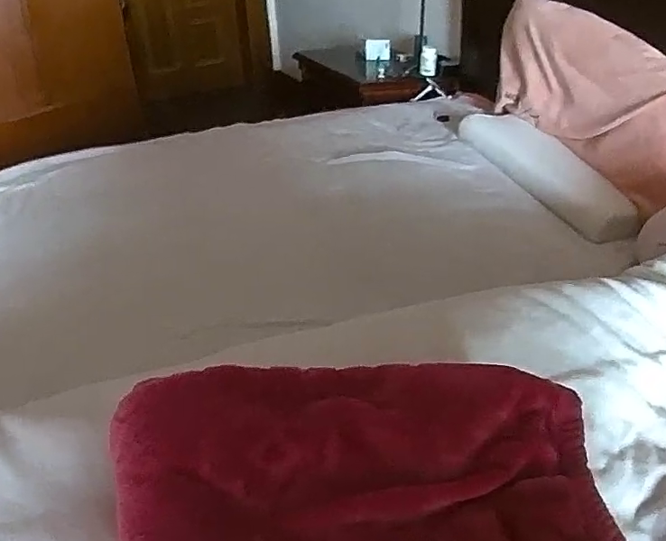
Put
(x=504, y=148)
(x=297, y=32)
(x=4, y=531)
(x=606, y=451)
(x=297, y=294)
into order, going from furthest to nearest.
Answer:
(x=297, y=32)
(x=504, y=148)
(x=297, y=294)
(x=606, y=451)
(x=4, y=531)

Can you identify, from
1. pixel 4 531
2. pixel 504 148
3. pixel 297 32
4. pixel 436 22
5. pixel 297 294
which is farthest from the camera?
pixel 297 32

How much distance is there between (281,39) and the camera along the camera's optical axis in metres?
2.90

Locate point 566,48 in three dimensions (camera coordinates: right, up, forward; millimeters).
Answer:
(538, 510, 1101)

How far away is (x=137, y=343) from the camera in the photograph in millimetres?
677

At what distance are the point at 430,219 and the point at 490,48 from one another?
0.82 metres

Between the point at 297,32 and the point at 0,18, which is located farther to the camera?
the point at 297,32

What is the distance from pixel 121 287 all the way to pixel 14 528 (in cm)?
50.5

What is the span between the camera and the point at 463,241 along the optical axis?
91.6cm

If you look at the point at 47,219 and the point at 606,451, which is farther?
the point at 47,219

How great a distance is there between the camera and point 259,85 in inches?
127.81

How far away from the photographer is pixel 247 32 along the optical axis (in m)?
3.08

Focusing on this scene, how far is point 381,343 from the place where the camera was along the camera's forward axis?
513 millimetres

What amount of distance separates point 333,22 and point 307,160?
4.973 feet

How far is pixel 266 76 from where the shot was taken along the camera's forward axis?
3205mm

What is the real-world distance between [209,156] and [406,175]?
40.4 cm

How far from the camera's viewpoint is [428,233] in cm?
92.7

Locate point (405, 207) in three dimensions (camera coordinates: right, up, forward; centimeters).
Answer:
(13.2, 11.4, 99.4)

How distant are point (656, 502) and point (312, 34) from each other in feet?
8.37

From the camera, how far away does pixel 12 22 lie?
6.155ft

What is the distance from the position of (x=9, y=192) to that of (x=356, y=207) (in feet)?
2.33

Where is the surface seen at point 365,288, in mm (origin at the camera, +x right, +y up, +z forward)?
(46, -24, 798)

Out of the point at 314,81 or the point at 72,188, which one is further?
the point at 314,81
